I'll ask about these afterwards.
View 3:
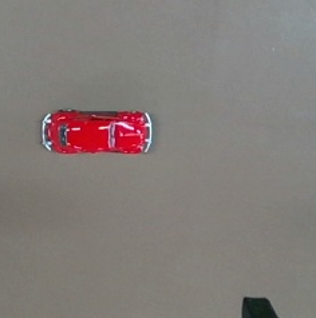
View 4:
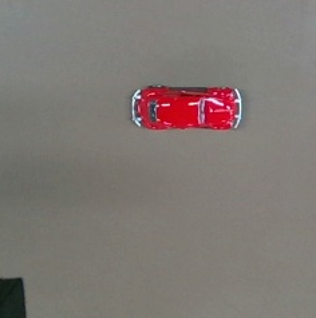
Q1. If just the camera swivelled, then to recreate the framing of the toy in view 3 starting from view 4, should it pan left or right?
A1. Right

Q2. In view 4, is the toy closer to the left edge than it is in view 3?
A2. No

